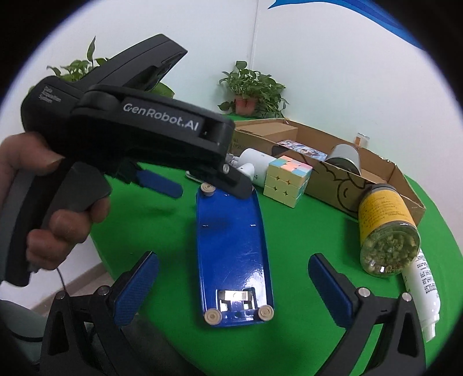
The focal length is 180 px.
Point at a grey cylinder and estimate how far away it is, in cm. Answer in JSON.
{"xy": [345, 158], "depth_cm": 25.2}
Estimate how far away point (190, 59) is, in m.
0.714
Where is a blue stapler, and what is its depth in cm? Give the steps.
Position in the image: (232, 254)
Endpoints: (196, 258), (267, 252)
Size in pixels = √((267 - 196)² + (258 - 252)²) = 71 px
Physical size ≈ 6.0 cm
Distance from the camera = focal length × physical size / size in pixels = 180 × 6.0 / 71 = 15.2 cm
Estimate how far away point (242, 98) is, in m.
0.970
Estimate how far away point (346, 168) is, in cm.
25.0
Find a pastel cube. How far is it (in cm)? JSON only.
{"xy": [286, 181], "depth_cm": 24.8}
